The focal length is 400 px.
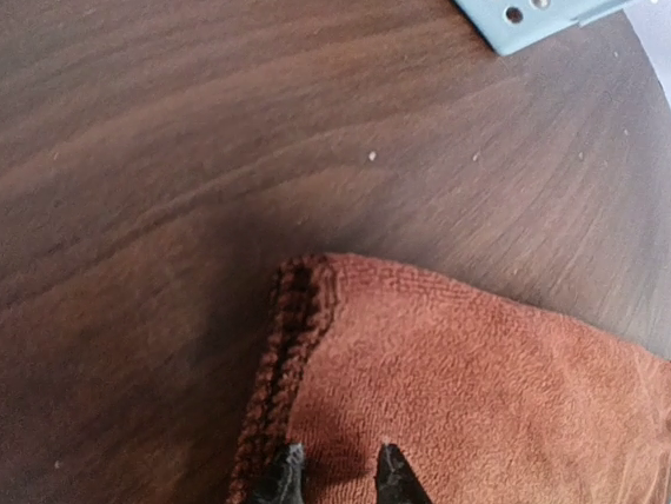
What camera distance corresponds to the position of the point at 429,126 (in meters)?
0.14

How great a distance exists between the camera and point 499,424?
0.13 meters

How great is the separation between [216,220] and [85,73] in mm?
56

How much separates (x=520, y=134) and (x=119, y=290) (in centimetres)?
17.1

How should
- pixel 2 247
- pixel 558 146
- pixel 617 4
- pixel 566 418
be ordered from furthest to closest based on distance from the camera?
pixel 558 146
pixel 566 418
pixel 617 4
pixel 2 247

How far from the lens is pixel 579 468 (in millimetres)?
151

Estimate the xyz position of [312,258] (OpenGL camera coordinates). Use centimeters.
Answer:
(-0.6, -0.2, -10.4)

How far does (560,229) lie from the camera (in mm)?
170

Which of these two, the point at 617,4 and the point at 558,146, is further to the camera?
the point at 558,146

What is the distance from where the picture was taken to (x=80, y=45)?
0.277ft

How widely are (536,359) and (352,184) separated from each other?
0.10 m

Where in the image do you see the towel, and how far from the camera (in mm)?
(479, 409), 126 mm

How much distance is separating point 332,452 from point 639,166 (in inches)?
12.13

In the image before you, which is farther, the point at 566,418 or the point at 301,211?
the point at 566,418

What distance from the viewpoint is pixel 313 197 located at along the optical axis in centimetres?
11.2

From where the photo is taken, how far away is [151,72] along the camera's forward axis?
0.307 ft

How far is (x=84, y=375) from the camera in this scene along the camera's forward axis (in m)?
0.08

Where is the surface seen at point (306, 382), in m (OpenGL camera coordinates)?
(-0.008, -0.035, -0.103)
